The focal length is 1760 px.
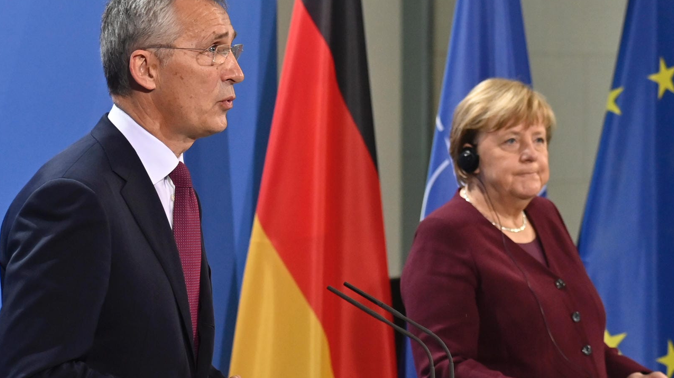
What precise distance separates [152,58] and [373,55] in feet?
14.0

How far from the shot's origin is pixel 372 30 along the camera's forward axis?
7.22 metres

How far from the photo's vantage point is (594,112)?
8.08m

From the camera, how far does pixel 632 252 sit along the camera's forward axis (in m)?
6.15

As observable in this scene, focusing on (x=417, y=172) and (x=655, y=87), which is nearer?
(x=655, y=87)

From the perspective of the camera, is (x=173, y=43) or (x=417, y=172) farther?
(x=417, y=172)

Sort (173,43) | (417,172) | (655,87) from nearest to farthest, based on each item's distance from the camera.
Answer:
(173,43), (655,87), (417,172)

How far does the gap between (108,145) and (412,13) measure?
4611 mm

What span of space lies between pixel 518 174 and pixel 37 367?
2184 millimetres

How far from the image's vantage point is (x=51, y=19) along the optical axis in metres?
3.94

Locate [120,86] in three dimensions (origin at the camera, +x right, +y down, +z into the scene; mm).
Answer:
(-373, -177, 3026)

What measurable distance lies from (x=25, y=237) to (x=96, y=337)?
0.23m

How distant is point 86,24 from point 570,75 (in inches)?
165

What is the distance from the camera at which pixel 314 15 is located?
17.0 feet

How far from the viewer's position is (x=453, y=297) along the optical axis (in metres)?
4.12

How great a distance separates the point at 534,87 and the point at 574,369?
370 centimetres

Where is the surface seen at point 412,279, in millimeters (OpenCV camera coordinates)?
(184, 223, 4302)

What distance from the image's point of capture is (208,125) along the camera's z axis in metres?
3.07

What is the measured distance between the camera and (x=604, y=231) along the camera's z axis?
6.17 meters

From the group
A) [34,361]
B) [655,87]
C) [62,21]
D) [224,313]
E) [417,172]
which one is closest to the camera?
[34,361]

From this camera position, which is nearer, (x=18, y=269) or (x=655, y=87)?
(x=18, y=269)

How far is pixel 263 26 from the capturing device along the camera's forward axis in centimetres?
501

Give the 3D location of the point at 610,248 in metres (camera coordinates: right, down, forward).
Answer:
(0.96, 0.21, 6.15)
